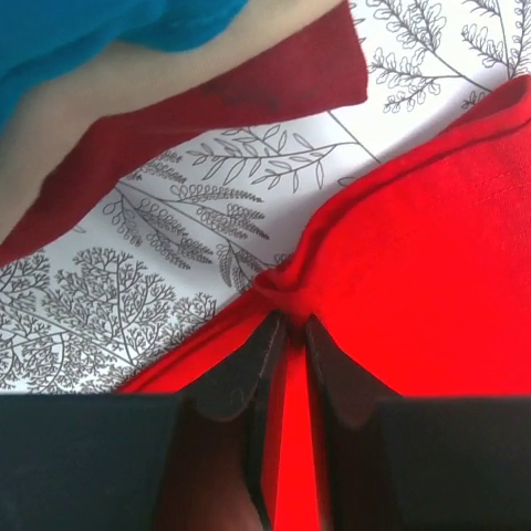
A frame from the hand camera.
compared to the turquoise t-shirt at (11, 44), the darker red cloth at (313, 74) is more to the right in this shot.
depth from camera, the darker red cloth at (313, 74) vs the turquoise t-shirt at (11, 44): farther
